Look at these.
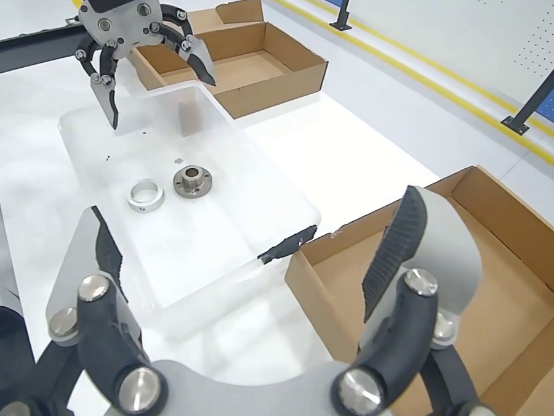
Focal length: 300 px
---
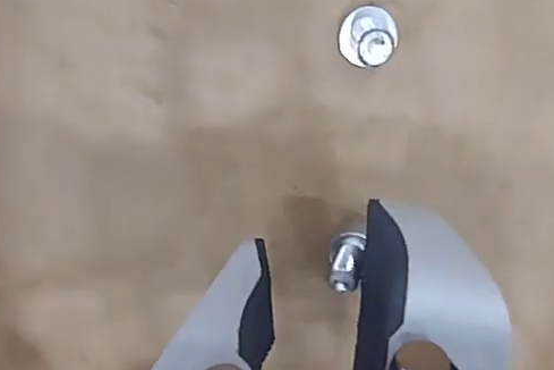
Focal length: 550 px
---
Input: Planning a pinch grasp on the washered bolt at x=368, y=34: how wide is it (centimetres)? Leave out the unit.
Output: 1.4
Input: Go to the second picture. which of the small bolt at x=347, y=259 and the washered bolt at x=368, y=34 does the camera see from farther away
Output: small bolt
